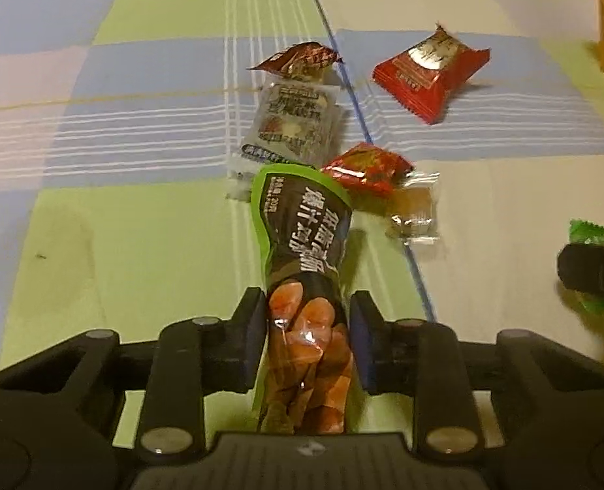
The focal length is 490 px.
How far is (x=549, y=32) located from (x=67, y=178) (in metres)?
0.39

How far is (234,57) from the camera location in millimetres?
309

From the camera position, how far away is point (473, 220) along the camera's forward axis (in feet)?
0.74

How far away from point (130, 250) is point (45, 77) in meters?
0.17

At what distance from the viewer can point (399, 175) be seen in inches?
8.85

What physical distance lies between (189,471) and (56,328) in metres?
0.15

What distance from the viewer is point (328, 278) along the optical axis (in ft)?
0.52

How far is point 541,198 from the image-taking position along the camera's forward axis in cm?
23.5

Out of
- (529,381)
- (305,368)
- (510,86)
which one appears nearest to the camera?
(529,381)

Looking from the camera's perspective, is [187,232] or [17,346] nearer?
[17,346]

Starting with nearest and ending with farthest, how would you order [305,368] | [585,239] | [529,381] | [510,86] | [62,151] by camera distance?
[529,381] → [305,368] → [585,239] → [62,151] → [510,86]

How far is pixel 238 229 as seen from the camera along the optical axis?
21.9cm

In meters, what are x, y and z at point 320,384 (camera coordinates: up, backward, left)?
(-0.041, -0.139, -0.005)

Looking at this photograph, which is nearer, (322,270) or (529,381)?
(529,381)

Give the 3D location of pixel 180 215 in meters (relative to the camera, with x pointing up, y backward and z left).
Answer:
(0.013, -0.222, 0.056)

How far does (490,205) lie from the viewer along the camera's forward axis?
0.23 m

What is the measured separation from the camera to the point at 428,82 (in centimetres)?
26.4

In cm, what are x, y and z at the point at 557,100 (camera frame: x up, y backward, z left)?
(9.5, -29.3, -17.6)

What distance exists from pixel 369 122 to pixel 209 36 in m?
0.14

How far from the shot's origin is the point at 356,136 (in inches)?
10.38

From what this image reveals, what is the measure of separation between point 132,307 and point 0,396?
0.416 feet

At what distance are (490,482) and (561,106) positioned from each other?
0.30 meters

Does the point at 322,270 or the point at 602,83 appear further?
the point at 602,83
